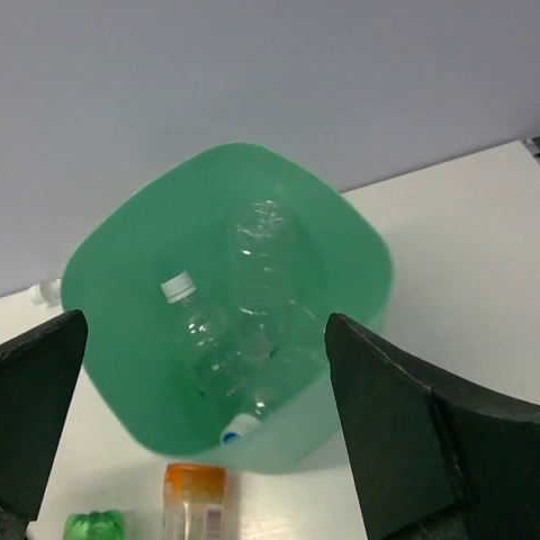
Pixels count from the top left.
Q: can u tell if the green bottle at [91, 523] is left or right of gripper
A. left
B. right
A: A
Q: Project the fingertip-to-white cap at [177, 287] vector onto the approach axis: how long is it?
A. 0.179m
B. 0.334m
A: A
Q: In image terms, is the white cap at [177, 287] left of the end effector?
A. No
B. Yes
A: B
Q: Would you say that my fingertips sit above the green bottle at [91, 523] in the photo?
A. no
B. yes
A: B
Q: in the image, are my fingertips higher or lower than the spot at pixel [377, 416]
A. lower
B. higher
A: B
